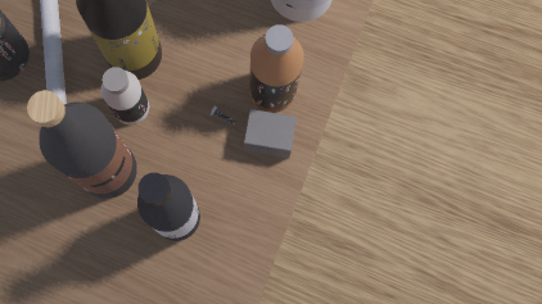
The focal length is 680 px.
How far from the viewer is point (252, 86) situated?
0.857 m

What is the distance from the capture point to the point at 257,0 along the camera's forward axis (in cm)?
94.6

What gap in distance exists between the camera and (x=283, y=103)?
878mm

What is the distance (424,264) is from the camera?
1687 millimetres

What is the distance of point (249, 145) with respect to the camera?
0.864m

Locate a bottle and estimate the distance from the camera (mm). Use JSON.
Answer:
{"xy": [114, 9], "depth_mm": 715}

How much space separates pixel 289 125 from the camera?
2.826ft

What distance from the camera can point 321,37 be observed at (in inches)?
36.89
